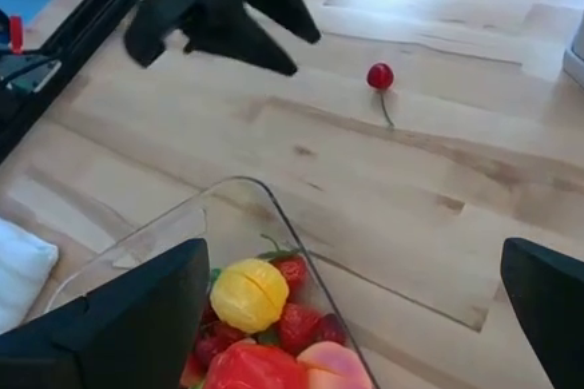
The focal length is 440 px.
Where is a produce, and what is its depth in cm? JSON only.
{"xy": [250, 292], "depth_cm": 28.6}
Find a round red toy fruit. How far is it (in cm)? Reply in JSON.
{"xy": [255, 384], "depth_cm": 24.5}
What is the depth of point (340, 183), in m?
0.38
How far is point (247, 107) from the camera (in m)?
0.46
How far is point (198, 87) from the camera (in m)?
0.49
